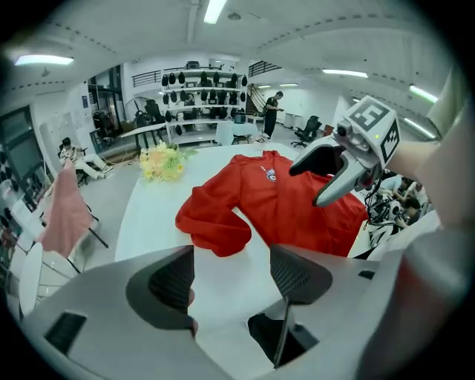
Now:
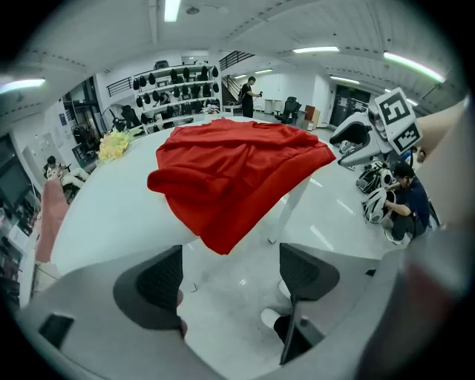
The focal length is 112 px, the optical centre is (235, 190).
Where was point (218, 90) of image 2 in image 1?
[244, 100]
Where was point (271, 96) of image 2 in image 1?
[292, 111]
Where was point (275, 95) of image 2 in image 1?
[296, 110]
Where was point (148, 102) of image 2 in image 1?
[174, 100]
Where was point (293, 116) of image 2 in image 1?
[313, 135]
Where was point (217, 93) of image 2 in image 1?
[243, 102]
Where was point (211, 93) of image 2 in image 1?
[237, 102]
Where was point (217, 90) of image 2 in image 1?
[243, 100]
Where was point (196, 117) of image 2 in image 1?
[220, 124]
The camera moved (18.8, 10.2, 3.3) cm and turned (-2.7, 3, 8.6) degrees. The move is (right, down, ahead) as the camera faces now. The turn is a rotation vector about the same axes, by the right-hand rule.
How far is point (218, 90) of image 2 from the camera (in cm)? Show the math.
Same point in image 1: (244, 100)
Lens distortion: too large to triangulate
Depth: about 230.9 cm
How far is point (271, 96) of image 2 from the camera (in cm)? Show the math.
Same point in image 1: (292, 111)
Lens distortion: too large to triangulate
Depth: about 455.5 cm
